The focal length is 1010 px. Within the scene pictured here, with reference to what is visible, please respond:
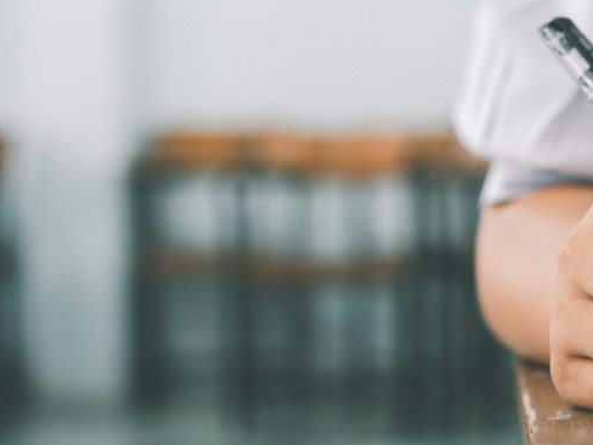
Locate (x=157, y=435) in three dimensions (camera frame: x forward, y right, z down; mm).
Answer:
(3240, -442, 676)

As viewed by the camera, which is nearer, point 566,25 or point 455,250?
point 566,25

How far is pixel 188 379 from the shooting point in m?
3.90

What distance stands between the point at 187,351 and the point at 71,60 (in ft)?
3.99

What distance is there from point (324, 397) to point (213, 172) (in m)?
0.91

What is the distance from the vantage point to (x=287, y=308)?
3954mm

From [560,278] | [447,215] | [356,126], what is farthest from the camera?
[356,126]

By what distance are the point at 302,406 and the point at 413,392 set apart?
0.39 metres

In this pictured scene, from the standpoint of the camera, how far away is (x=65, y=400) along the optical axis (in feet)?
11.9

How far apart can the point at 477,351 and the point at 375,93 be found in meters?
1.14

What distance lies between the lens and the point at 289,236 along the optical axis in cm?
396

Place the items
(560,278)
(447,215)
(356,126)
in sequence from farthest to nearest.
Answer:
(356,126)
(447,215)
(560,278)

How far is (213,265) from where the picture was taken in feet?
11.2

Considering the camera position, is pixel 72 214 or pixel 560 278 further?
pixel 72 214

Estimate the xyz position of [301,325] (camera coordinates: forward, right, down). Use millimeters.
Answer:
(3934, 18, 401)

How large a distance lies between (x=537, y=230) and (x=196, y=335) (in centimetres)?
345

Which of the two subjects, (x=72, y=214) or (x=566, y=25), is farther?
(x=72, y=214)

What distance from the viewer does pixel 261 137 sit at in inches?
143

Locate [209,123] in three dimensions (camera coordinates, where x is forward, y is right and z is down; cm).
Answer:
(402, -35, -40)

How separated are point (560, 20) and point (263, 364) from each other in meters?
3.39

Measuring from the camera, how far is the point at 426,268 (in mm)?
3410

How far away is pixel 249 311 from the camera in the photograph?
359cm

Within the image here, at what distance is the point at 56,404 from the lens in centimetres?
362
